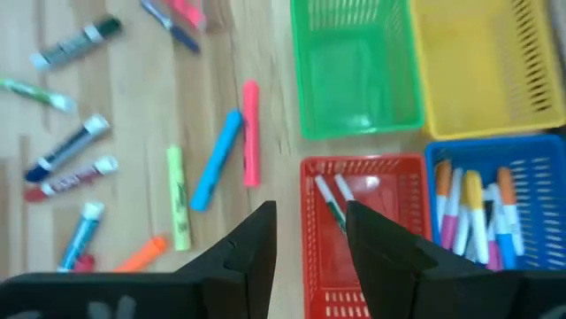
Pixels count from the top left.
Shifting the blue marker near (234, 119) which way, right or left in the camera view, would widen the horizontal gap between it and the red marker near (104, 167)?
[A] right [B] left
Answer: A
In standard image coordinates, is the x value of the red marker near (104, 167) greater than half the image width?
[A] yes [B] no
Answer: B
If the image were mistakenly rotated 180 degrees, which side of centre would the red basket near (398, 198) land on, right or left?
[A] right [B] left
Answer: B
